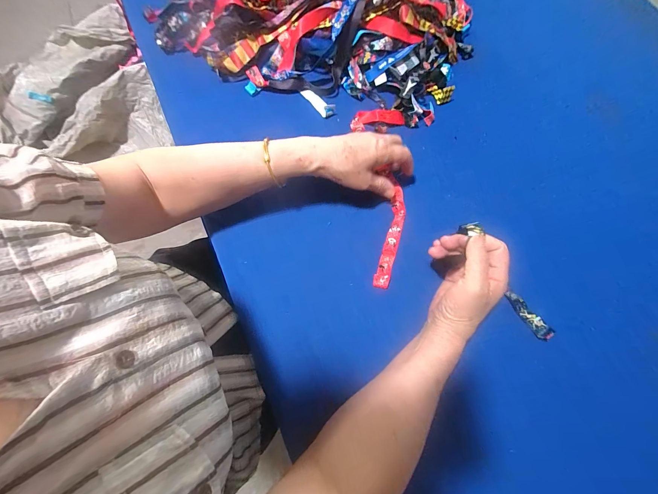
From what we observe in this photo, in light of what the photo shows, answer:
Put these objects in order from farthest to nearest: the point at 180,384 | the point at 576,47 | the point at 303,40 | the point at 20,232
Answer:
1. the point at 576,47
2. the point at 303,40
3. the point at 180,384
4. the point at 20,232

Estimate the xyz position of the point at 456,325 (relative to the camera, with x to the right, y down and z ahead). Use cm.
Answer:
(14.8, 9.2, 33.8)

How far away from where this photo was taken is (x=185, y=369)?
232mm

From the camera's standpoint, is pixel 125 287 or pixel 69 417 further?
pixel 125 287

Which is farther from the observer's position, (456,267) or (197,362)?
(456,267)

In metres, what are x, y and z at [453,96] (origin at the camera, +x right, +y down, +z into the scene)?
(0.224, -0.272, 0.522)

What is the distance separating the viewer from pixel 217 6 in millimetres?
492

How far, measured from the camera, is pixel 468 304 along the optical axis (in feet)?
1.060

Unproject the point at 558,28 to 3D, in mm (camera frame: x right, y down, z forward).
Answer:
(492, -468, 619)

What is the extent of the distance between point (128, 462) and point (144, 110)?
125.0cm

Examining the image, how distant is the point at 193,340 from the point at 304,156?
0.775 feet

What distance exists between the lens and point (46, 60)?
1.211 metres

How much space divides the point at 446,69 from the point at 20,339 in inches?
25.46

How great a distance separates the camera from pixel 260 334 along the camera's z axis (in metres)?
0.423

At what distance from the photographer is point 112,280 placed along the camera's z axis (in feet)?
0.685

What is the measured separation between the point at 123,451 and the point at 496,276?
14.69 inches

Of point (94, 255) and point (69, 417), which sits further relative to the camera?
point (94, 255)

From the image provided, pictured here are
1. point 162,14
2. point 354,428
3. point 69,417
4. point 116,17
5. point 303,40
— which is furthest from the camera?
point 116,17

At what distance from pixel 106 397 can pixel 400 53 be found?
579 millimetres

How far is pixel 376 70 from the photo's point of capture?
19.79 inches

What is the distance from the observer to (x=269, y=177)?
37.3 centimetres

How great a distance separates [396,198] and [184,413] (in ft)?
1.217

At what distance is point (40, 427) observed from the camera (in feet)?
0.481
